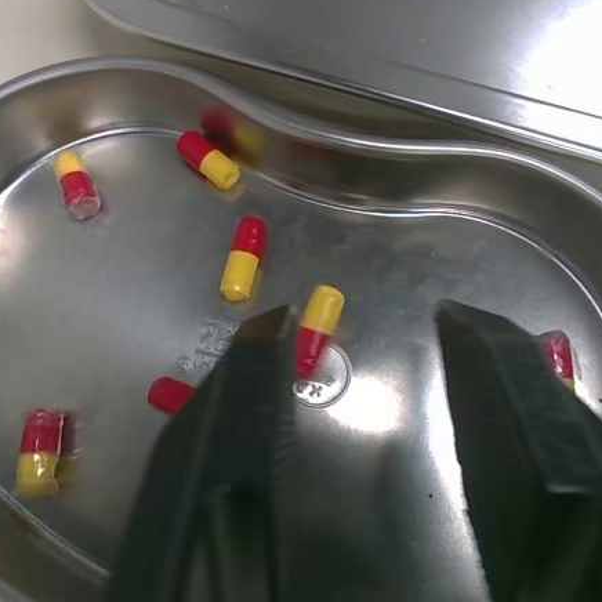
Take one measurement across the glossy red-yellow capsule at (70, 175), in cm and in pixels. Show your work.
Physical size: about 1.9 cm
Edge pixels: (60, 153), (90, 217)
Size in pixels = sqrt((90 - 60)^2 + (217 - 153)^2) = 71 px
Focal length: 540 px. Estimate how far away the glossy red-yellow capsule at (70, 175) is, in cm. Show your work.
Depth = focal length * physical size / size in pixels = 540 * 1.9 / 71 = 14.5 cm
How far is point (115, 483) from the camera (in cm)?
11.5
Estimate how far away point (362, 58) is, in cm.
12.7
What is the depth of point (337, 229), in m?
0.134
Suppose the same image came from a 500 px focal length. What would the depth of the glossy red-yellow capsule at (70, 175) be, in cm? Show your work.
Depth = focal length * physical size / size in pixels = 500 * 1.9 / 71 = 13.4 cm
